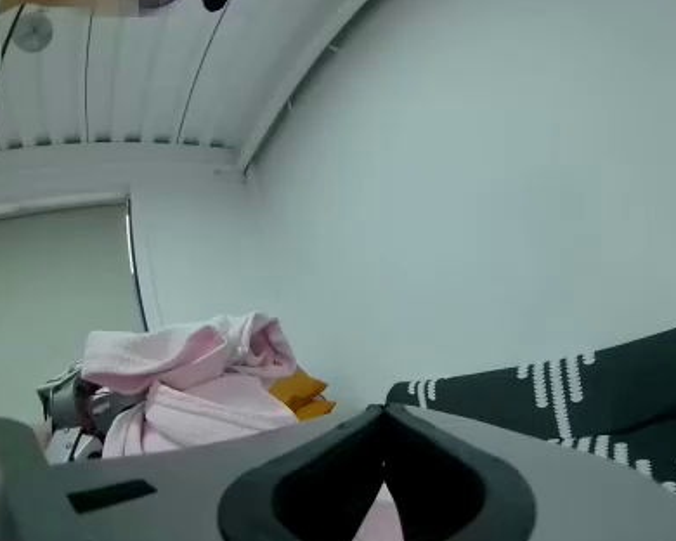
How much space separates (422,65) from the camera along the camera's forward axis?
3.479ft

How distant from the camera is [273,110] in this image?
1.86m

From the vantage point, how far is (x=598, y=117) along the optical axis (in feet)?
1.84

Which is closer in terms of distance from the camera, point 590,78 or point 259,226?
point 590,78

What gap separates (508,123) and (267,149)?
1.96m

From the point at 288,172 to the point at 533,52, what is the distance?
5.662 feet

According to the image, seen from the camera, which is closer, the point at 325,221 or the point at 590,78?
the point at 590,78

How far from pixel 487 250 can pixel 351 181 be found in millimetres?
883

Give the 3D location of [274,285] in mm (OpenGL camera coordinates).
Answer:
(-548, -126, -2266)

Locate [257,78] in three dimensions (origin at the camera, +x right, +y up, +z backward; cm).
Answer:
(-64.1, 141.6, -170.9)

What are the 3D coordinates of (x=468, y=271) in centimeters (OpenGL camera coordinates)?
(55.3, -0.2, -102.0)

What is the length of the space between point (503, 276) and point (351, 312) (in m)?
0.93

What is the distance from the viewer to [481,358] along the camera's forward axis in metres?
1.00

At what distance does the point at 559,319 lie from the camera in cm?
75.3

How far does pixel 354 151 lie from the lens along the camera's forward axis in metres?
1.45

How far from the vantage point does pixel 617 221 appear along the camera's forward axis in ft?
1.88

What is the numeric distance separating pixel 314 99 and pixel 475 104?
1.20 metres

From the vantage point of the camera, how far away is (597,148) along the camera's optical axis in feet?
1.94

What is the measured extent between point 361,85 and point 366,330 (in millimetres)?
1453

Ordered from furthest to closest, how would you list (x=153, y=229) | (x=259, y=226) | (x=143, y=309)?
(x=259, y=226) → (x=153, y=229) → (x=143, y=309)

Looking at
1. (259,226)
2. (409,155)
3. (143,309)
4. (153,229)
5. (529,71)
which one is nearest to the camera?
(529,71)

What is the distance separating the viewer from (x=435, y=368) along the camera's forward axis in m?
1.19

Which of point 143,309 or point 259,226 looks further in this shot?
point 259,226
